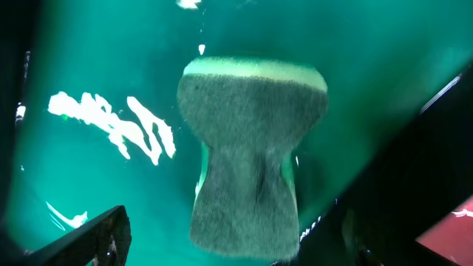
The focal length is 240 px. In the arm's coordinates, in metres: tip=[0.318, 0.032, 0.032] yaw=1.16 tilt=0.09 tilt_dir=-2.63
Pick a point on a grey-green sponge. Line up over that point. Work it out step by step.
Grey-green sponge: pixel (251, 155)
Where the gripper would land: (236, 202)
Offset right in the image ≈ 0.006 m
Offset up in the image ≈ 0.024 m
Image right, in the arm's axes = (cos(yaw), sin(yaw)) = (cos(1.16), sin(1.16)) = (0.399, 0.917)
Image up, in the arm's axes = (-sin(yaw), cos(yaw)) = (-0.917, 0.399)
Move = offset right · image right + offset up · image up = 0.006 · (0.399, 0.917) + 0.024 · (-0.917, 0.399) = (-0.020, 0.015) m
New position = tip + move = (0.318, 0.032) + (-0.020, 0.015) = (0.298, 0.047) m
Length of the move = √((-0.020)² + 0.015²) = 0.025 m
Already lined up (within 0.02 m)? 0.025 ≥ 0.02, so no
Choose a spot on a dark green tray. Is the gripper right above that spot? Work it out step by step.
Dark green tray: pixel (89, 177)
Where the gripper would land: (236, 202)
Offset right in the image ≈ -0.090 m
Offset up in the image ≈ -0.012 m (measured parallel to the ground, though from here the point appears above the landing spot)
Image right, in the arm's axes = (cos(yaw), sin(yaw)) = (cos(1.16), sin(1.16)) = (0.399, 0.917)
Image up, in the arm's axes = (-sin(yaw), cos(yaw)) = (-0.917, 0.399)
Move = offset right · image right + offset up · image up = -0.090 · (0.399, 0.917) + (-0.012) · (-0.917, 0.399) = (-0.025, -0.087) m
New position = tip + move = (0.318, 0.032) + (-0.025, -0.087) = (0.293, -0.055) m
Length of the move = √((-0.025)² + (-0.087)²) = 0.091 m
Lined up (within 0.02 m)? 0.091 ≥ 0.02, so no
